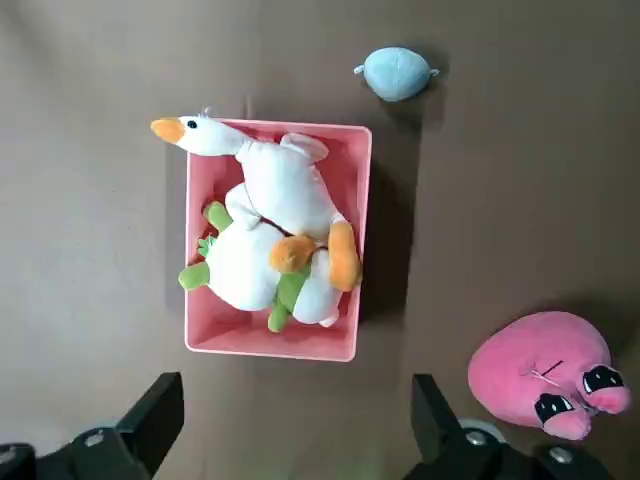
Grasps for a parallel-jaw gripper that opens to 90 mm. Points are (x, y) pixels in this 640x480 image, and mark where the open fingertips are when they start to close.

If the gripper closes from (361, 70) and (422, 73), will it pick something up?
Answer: No

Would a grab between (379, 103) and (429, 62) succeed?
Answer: Yes

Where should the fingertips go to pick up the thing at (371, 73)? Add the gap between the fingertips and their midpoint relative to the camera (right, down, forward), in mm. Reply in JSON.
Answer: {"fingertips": [[377, 47], [416, 98]], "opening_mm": 90, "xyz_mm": [107, -240, 548]}

